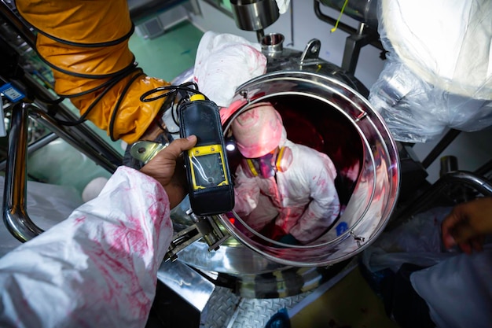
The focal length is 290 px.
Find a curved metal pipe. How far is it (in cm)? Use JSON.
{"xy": [17, 178], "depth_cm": 86.6}
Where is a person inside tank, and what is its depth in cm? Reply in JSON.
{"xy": [281, 181], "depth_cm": 120.8}
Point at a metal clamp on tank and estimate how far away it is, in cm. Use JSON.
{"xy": [196, 234], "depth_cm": 78.2}
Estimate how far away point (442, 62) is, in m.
0.616
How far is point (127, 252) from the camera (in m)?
0.593
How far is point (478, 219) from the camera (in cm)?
75.6
